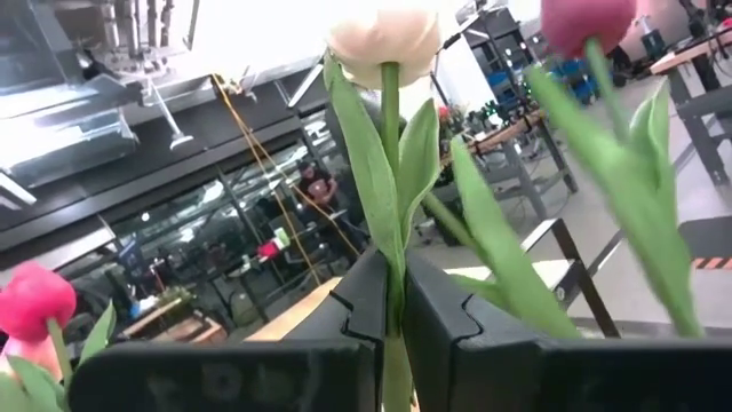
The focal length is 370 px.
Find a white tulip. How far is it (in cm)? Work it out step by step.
Location: (384, 30)
Opposite edges: (328, 44), (440, 44)
Size in pixels = 440 − 328 = 112 px
Real size ≈ 2.9 cm
Distance = focal length × real size ÷ size in pixels = 370 × 2.9 ÷ 112 = 9.6 cm
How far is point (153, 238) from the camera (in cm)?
407.4
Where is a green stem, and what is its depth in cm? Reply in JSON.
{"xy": [54, 330], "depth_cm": 21.7}
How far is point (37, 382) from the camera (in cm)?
20.8
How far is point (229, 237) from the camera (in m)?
4.322
